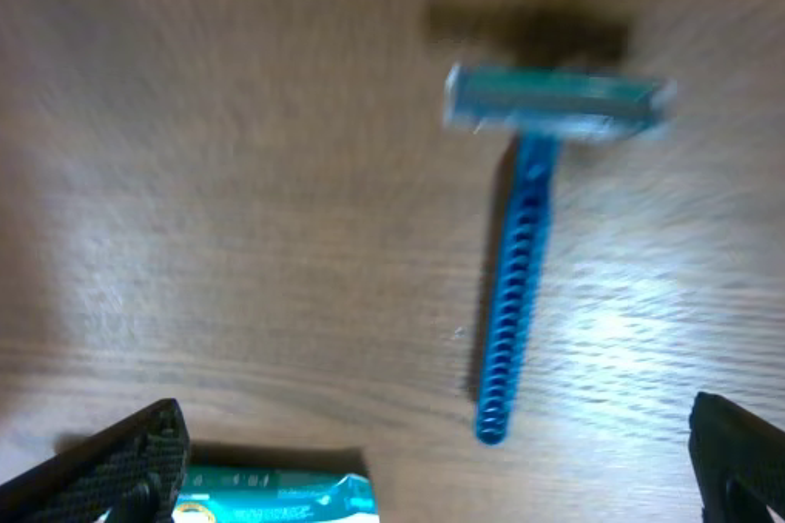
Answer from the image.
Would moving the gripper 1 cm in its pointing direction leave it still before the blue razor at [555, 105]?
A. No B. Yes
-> B
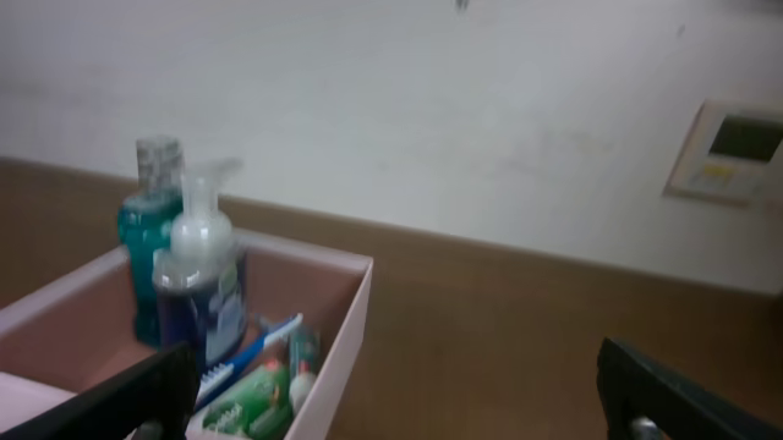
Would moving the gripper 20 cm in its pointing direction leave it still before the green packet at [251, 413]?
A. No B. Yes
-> A
